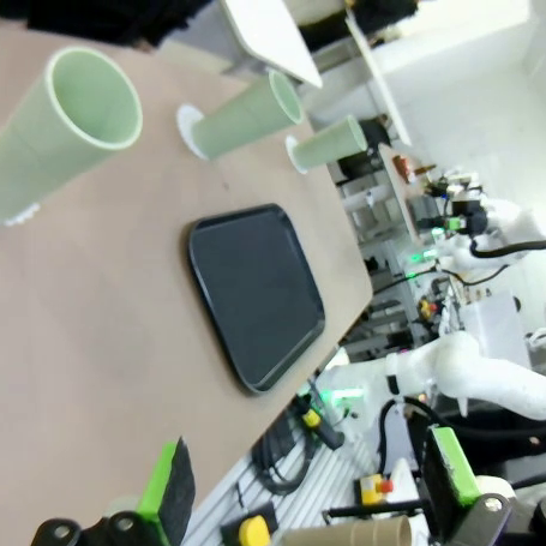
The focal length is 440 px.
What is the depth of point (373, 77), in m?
3.298
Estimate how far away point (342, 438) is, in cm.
102.8
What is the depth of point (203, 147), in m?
0.660
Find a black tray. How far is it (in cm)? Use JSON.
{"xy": [249, 264], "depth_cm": 69.2}
